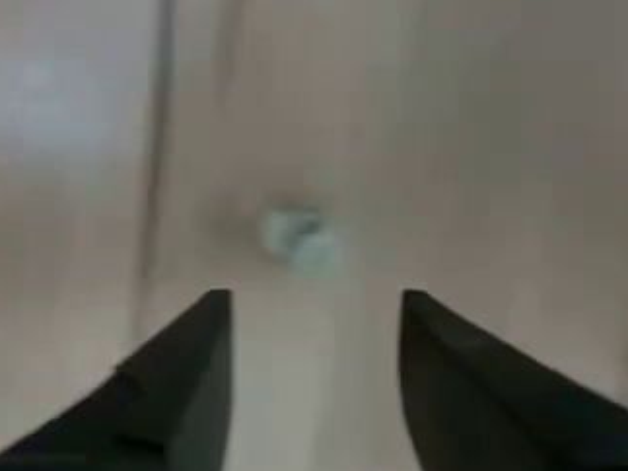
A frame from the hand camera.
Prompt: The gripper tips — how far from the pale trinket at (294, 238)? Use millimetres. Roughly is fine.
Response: 34 millimetres

